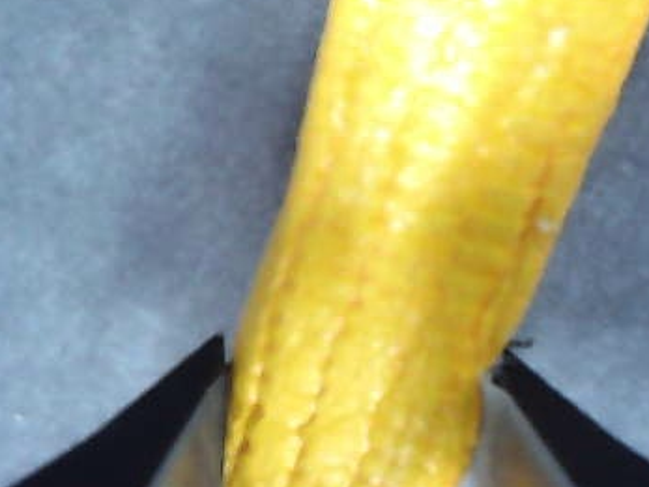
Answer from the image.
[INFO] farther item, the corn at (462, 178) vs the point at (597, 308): The point at (597, 308)
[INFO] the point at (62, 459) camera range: 9.8cm
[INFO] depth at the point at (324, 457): 11.8cm
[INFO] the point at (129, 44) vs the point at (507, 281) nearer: The point at (507, 281)
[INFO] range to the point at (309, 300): 11.5cm
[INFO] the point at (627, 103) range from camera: 13.7cm
